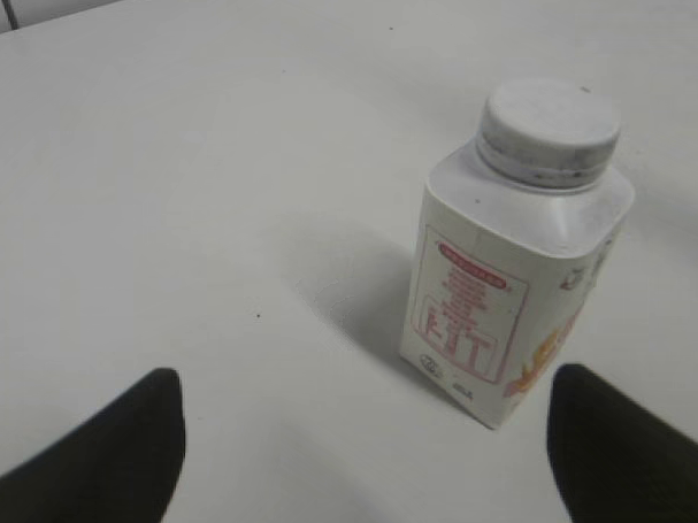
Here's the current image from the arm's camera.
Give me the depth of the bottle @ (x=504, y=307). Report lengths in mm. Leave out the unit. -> 181
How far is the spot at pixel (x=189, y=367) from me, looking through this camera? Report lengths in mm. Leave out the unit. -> 237
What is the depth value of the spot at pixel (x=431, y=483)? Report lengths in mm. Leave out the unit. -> 207
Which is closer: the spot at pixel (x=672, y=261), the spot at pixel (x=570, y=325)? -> spot at pixel (x=570, y=325)
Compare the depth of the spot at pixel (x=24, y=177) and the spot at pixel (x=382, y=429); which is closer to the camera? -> spot at pixel (x=382, y=429)
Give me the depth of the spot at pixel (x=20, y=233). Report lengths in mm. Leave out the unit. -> 285
